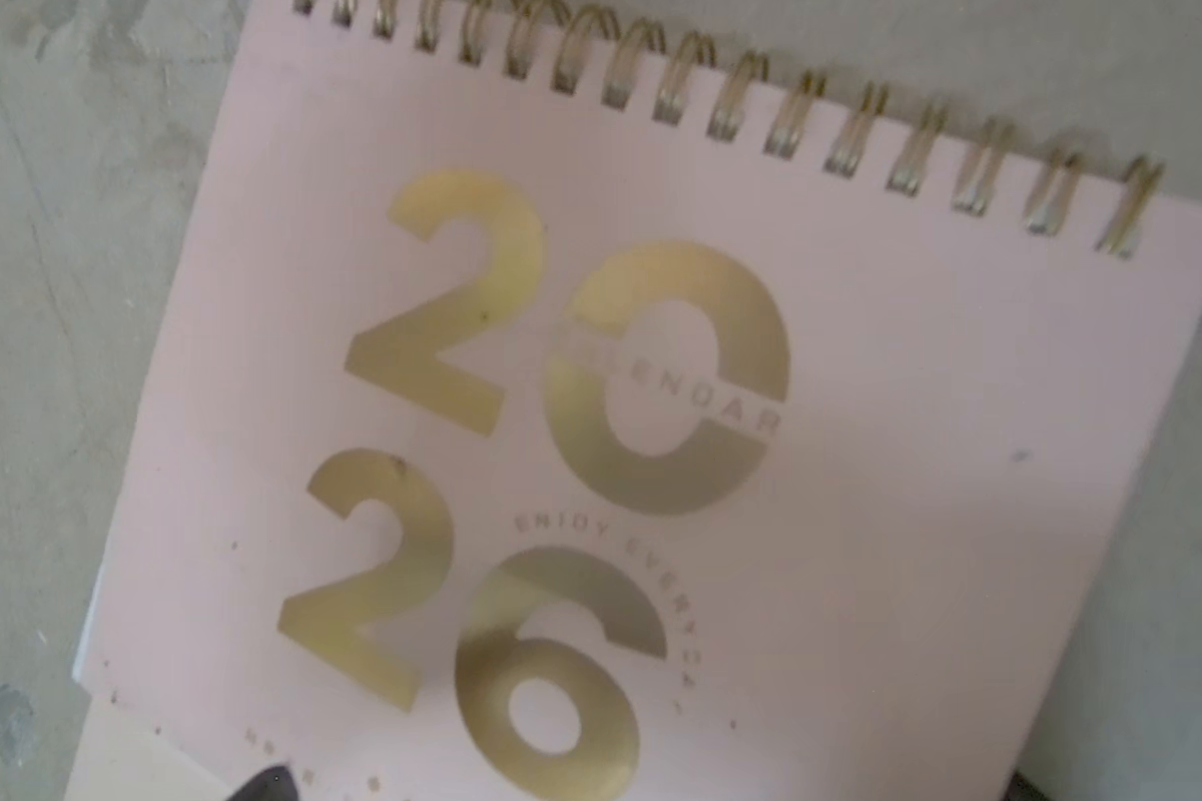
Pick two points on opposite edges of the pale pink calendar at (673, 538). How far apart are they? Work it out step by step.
True size ~ 16.4 cm
Endpoints: (144, 388), (1060, 649)
Size in the image = sqrt((1060 - 144)**2 + (649 - 388)**2) = 952 px
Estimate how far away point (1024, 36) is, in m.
0.097
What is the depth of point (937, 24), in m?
0.100
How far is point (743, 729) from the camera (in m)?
0.097
